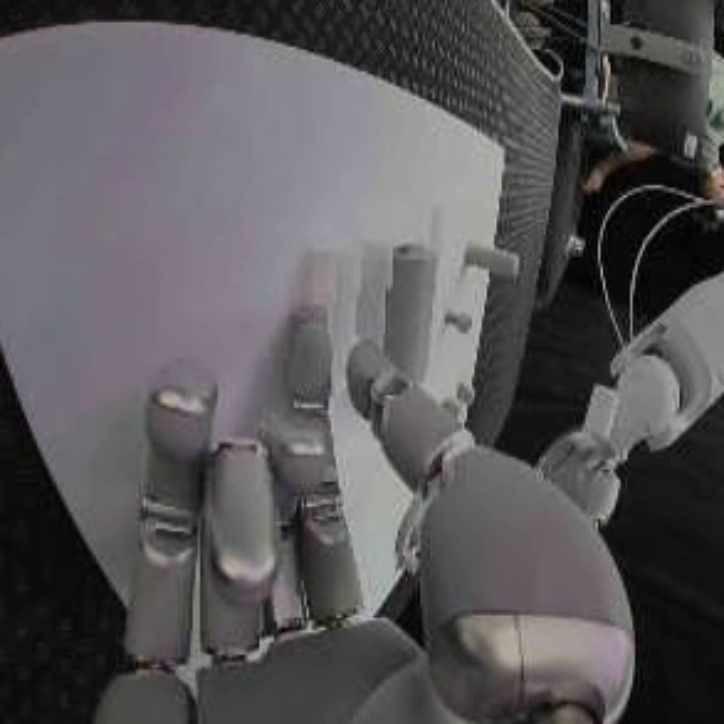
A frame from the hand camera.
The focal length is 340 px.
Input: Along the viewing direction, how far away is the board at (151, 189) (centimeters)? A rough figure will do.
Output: Roughly 8 centimeters.
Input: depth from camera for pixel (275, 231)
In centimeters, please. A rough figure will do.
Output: It's about 12 centimeters away.
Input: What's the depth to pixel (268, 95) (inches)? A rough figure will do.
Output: Its depth is about 4 inches.
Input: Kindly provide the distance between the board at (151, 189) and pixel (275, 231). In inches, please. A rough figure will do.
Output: My estimate is 2 inches.
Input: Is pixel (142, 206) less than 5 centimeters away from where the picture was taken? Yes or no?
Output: no
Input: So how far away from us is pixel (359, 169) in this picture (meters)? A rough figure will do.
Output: I'd estimate 0.15 meters.
